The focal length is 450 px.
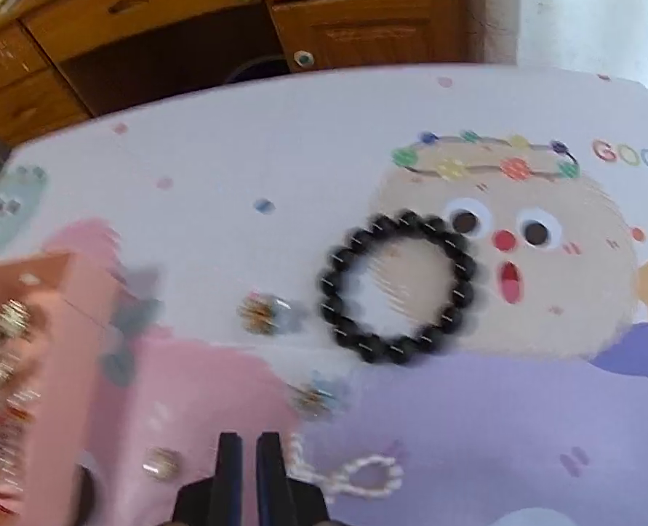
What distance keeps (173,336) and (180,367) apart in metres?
0.021

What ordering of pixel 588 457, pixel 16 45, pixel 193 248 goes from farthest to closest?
1. pixel 16 45
2. pixel 193 248
3. pixel 588 457

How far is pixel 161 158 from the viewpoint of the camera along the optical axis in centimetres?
34.4

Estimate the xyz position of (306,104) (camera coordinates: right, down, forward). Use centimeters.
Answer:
(-1.0, -12.8, 34.2)

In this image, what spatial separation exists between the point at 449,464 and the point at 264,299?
0.450 ft

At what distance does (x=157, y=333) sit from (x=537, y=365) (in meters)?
0.220

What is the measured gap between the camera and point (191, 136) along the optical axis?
349 millimetres

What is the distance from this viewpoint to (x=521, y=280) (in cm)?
23.5

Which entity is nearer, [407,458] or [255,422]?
[407,458]

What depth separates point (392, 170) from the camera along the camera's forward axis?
0.291 m

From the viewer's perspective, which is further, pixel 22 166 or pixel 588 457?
pixel 22 166

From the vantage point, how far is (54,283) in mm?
277

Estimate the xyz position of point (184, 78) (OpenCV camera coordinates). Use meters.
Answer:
(-0.364, -0.527, 1.127)

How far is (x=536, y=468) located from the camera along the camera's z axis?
18.2 centimetres

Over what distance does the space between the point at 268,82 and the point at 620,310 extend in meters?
0.321

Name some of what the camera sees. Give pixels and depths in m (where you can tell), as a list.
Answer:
- charm [316, 395]: 0.218 m
- pearl strand [361, 476]

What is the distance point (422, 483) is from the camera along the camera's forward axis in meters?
0.189

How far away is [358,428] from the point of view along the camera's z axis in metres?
0.209
